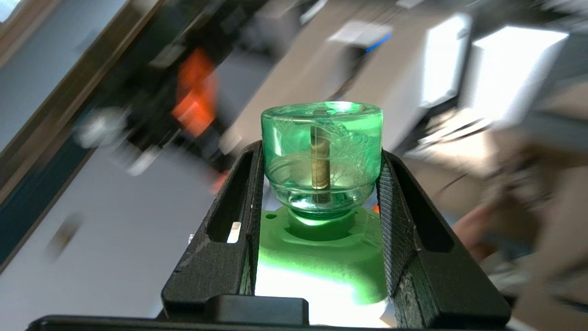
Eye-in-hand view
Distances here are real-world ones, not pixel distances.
The distance from pixel x=325, y=94 to pixel x=292, y=88 is 4 cm.
Relative to the camera, pixel x=466, y=34 sits at a depth of 34 cm.
Along the camera's viewing axis, pixel x=292, y=88 is 34 cm out.
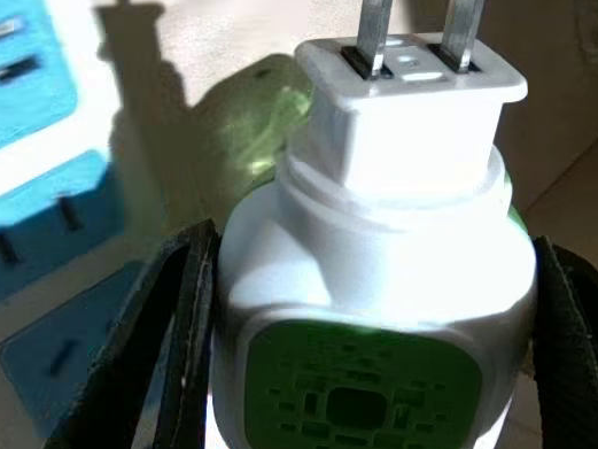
The distance from pixel x=164, y=218 to pixel x=592, y=237 is 17 cm.
Relative to the camera, pixel x=164, y=218 sits at a depth of 18 cm.
Along the camera's viewing axis, pixel x=552, y=202 is 29 cm out.
